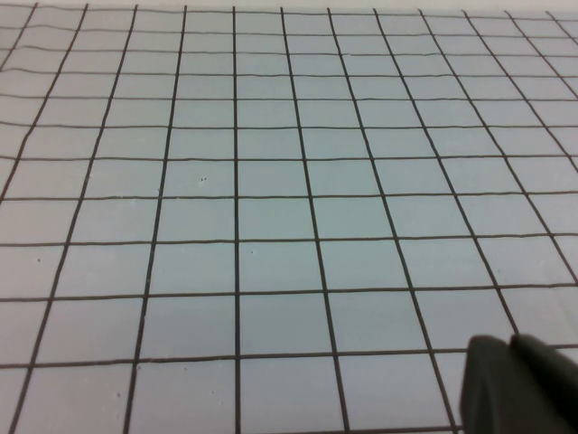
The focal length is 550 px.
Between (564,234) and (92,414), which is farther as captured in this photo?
(564,234)

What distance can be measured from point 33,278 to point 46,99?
0.230m

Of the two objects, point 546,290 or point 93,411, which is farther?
point 546,290

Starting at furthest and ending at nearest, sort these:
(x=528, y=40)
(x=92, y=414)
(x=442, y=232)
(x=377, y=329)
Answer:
(x=528, y=40) > (x=442, y=232) > (x=377, y=329) > (x=92, y=414)

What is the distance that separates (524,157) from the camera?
0.521 metres

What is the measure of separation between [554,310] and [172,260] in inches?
10.75

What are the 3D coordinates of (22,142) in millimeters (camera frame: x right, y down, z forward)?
(-231, -75, 483)

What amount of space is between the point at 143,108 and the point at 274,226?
20.2 centimetres

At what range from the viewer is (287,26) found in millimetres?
680

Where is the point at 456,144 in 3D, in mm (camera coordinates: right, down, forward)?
(162, -81, 528)

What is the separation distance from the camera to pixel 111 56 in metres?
0.597

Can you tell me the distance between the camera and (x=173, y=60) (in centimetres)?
60.3

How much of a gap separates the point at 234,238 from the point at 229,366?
111mm

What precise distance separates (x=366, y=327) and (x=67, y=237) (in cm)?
22.6

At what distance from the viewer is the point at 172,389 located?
324 millimetres

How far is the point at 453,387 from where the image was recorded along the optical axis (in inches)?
13.34

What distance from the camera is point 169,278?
0.383 meters

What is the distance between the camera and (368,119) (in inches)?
21.60

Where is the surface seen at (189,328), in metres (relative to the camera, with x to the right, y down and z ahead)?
(-0.063, 0.064, 0.354)

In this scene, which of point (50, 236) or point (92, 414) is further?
point (50, 236)

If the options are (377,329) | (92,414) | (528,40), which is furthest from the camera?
(528,40)

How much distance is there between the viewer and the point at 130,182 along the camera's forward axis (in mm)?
455

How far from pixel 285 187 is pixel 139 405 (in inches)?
8.57
